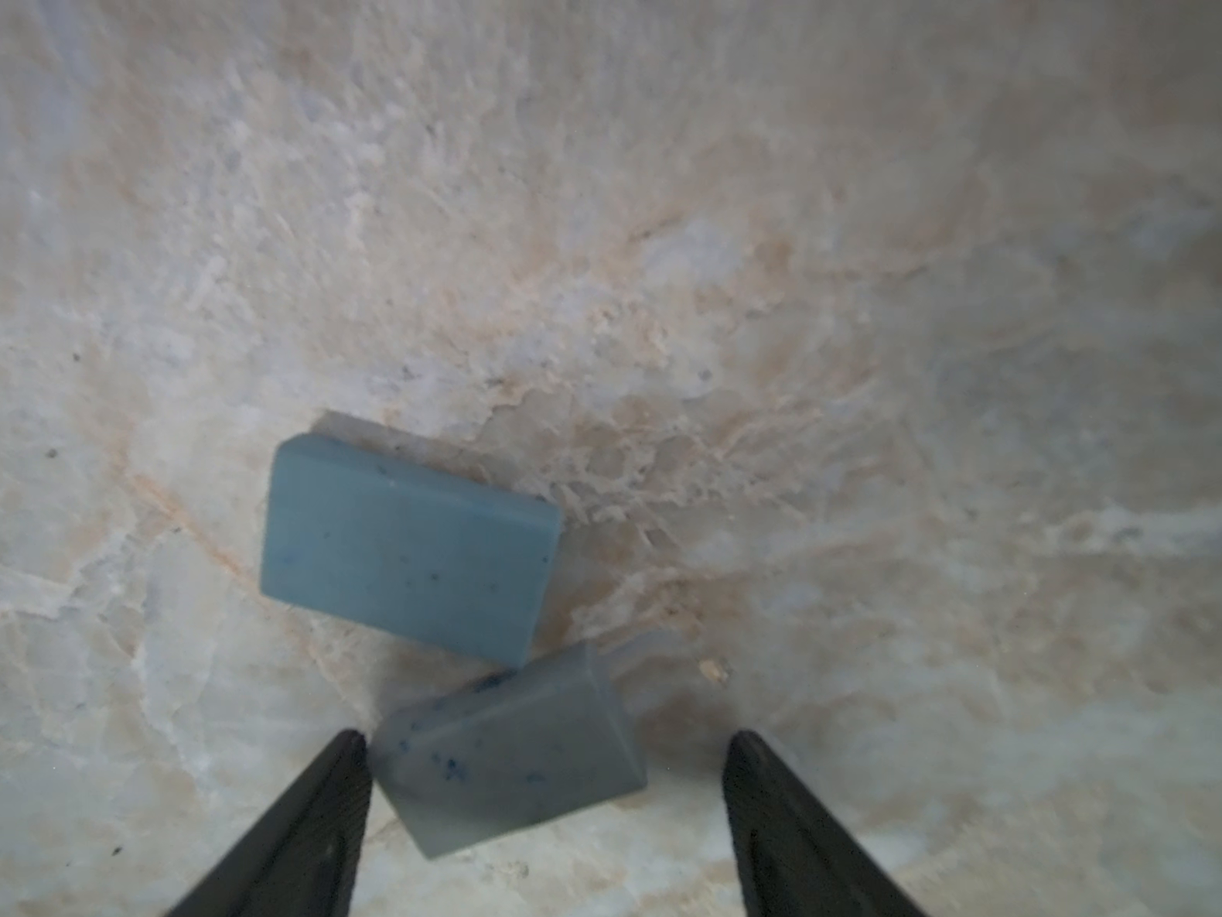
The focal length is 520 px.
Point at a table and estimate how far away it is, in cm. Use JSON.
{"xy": [889, 322], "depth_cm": 7.6}
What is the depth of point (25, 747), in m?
0.111
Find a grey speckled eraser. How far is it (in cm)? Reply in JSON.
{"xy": [510, 764], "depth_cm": 9.1}
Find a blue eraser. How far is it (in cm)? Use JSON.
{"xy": [403, 548], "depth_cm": 8.1}
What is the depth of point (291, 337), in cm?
8.3
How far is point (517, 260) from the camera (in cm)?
7.7
